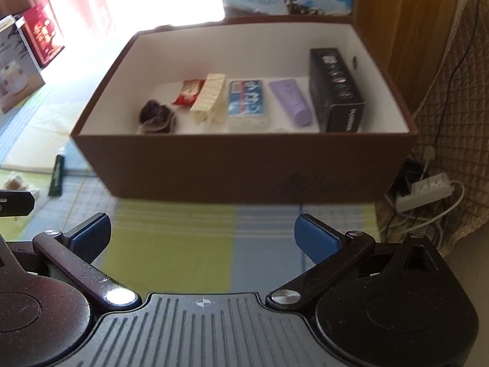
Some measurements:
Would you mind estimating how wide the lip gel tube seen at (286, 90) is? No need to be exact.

About 0.03 meters.

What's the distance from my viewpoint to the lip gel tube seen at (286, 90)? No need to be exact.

About 0.41 meters.

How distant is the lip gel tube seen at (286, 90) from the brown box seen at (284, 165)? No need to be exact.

About 0.20 meters.

